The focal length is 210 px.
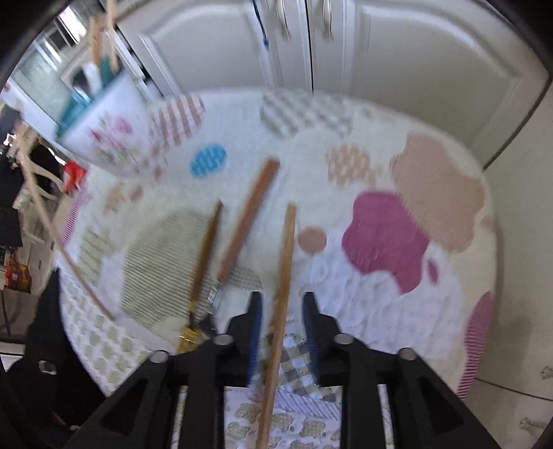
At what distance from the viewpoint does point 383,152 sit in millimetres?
173

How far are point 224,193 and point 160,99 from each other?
0.264 m

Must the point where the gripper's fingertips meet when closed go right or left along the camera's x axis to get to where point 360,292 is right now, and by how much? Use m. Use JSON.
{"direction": "right", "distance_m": 0.058}

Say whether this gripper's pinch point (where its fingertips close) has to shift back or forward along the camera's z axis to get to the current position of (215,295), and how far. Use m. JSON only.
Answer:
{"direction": "forward", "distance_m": 0.030}

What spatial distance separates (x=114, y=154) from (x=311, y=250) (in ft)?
0.797

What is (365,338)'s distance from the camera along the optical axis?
135 mm

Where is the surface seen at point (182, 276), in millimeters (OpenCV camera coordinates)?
(-82, 26, 167)

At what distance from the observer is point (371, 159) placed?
17.3cm

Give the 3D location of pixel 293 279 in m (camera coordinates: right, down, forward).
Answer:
(0.011, 0.025, 0.154)

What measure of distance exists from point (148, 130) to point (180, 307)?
0.709 ft

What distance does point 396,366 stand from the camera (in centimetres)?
6.2

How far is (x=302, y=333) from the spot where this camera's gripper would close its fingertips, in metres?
0.033

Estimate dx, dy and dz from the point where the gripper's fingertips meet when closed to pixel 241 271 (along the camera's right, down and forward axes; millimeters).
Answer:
(-30, -17, 32)

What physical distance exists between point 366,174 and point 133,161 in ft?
0.872

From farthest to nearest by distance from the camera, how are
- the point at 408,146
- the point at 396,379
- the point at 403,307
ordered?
the point at 408,146, the point at 403,307, the point at 396,379

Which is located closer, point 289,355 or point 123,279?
point 289,355

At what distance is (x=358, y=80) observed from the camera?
292 mm

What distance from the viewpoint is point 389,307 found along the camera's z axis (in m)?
0.138

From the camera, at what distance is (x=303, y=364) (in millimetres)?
136

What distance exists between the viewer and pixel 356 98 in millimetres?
337

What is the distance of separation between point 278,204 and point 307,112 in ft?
0.387

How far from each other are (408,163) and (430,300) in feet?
0.415

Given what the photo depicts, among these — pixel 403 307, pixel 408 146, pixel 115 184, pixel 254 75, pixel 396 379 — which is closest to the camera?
pixel 396 379

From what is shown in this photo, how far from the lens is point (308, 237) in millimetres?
162

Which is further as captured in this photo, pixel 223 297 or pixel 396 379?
pixel 223 297

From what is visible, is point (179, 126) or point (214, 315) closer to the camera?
point (214, 315)

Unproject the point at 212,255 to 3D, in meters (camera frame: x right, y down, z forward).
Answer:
(-0.054, 0.008, 0.169)
